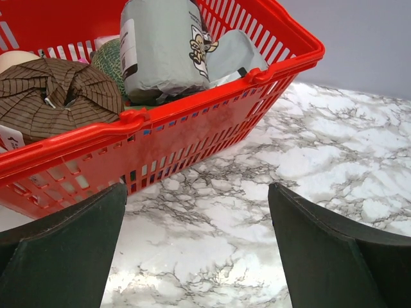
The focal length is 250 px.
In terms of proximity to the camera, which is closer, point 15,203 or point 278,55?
point 15,203

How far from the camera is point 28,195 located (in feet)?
0.784

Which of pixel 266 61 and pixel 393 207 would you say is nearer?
pixel 266 61

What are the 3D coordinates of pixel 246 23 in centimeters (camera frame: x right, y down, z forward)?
(6.8, -23.2, 43.6)

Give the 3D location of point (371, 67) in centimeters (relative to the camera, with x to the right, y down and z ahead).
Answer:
(45.1, -24.7, 68.3)

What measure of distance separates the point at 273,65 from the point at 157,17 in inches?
5.89

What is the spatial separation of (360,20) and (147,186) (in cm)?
59.7

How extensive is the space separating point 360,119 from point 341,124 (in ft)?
0.256

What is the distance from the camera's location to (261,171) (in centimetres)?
51.3

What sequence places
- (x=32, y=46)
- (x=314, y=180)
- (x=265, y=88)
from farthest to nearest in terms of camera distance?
1. (x=314, y=180)
2. (x=32, y=46)
3. (x=265, y=88)

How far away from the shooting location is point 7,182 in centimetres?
18.9

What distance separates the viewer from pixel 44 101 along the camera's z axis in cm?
23.1

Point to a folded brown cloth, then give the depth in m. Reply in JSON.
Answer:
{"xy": [57, 92], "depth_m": 0.237}

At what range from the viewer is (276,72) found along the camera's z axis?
0.975ft

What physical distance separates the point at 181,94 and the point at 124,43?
0.095 meters

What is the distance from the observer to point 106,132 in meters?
0.203

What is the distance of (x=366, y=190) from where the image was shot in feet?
1.790

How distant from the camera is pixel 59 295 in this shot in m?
0.083
